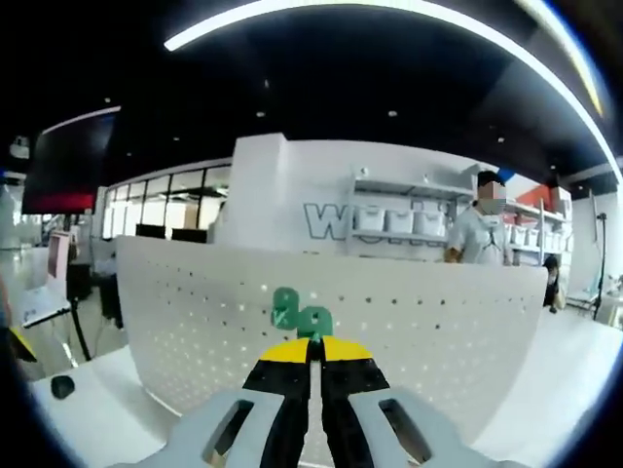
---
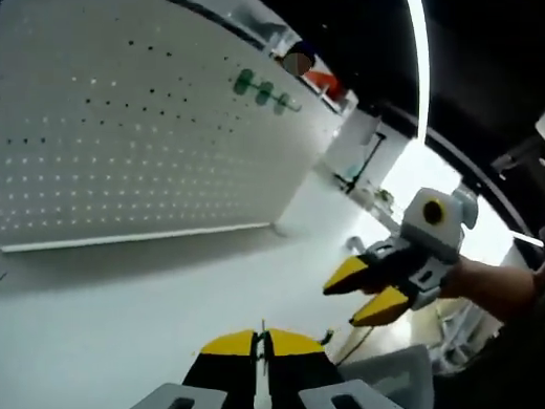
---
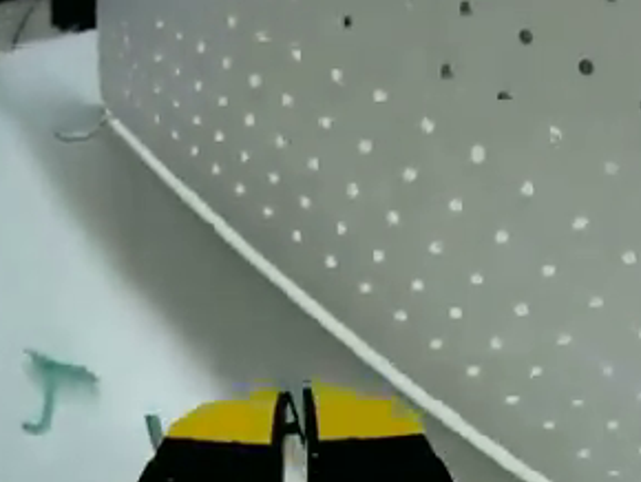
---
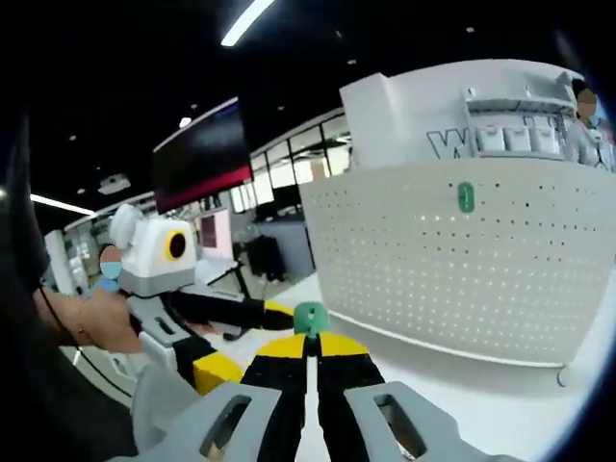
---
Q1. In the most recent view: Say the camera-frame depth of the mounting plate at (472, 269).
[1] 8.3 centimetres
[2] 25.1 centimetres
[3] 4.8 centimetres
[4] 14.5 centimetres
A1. 2

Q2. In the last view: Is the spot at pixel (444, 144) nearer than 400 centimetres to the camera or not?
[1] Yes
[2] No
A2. 1

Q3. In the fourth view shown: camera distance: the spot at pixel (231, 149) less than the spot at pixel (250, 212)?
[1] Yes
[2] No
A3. 1

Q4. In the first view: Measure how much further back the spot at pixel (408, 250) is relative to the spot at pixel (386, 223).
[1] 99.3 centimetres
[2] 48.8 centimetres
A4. 2

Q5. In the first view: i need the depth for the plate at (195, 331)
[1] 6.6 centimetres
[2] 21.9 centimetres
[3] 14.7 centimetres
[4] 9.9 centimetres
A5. 2

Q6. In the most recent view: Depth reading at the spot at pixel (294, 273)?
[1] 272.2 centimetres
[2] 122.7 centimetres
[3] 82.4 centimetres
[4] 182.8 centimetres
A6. 1

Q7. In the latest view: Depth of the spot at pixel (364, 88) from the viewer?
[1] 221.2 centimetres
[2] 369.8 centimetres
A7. 1

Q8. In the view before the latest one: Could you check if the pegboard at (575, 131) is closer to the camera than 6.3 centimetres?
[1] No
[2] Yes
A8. 1

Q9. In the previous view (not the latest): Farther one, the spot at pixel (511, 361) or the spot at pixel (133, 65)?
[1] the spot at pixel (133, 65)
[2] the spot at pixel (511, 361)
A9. 1

